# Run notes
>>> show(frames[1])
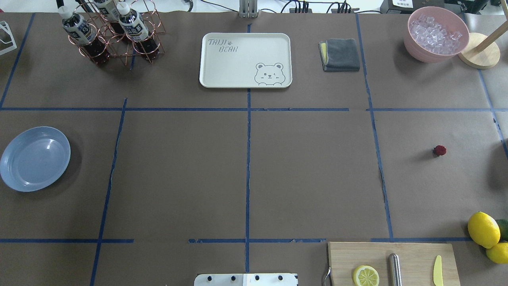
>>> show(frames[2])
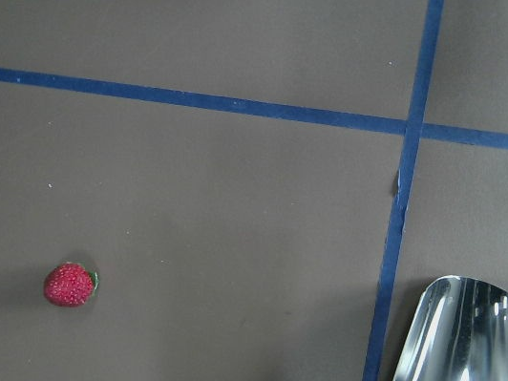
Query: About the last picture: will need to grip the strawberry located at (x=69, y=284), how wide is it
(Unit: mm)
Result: I'd estimate 32 millimeters.
